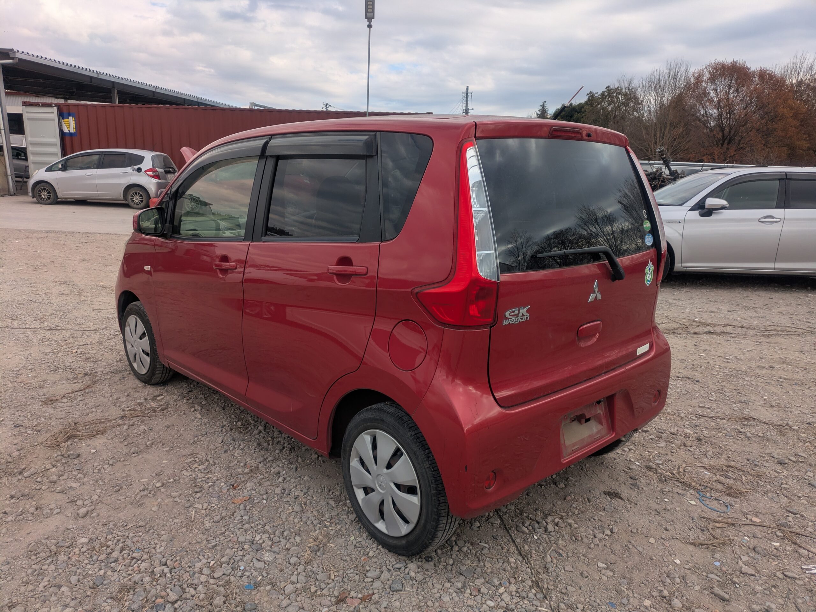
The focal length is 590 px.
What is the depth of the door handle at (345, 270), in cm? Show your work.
Endpoints: (327, 270), (367, 271)
Real size ≈ 14.0 cm
Apparent size = sqrt((367 - 327)^2 + (271 - 270)^2) = 40 px
Distance = focal length * real size / apparent size = 590 * 14.0 / 40 = 206.5 cm
